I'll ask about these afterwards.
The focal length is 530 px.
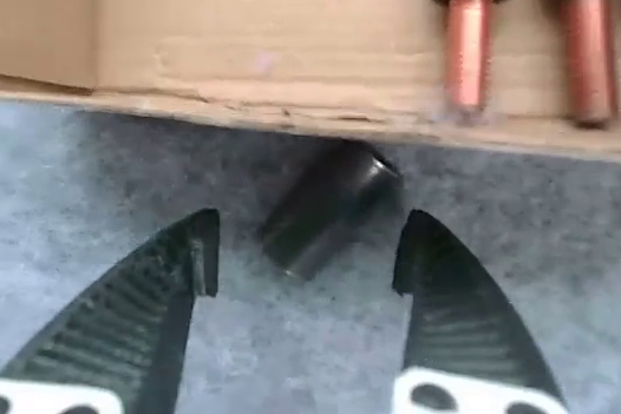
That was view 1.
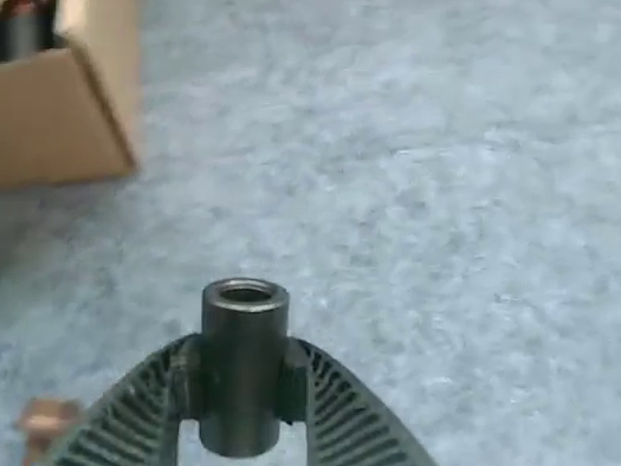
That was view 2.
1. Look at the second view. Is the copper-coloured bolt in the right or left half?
left
